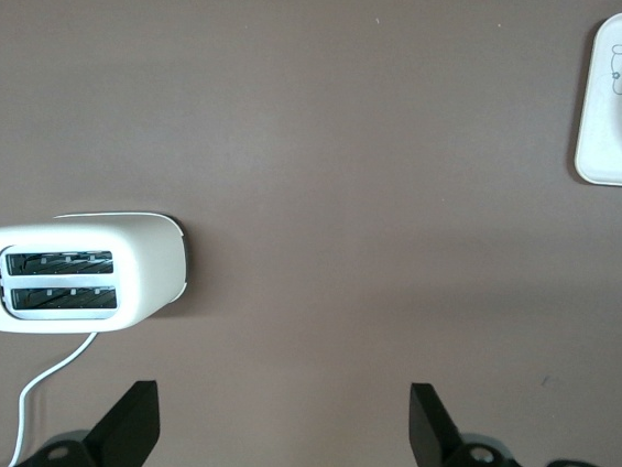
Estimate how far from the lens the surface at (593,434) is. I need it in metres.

0.636

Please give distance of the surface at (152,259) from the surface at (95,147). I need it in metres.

0.233

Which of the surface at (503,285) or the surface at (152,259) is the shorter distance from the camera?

surface at (152,259)

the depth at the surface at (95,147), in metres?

0.628

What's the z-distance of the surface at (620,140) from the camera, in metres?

0.584

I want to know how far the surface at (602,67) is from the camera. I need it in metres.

0.576

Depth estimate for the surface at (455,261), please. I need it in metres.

0.618

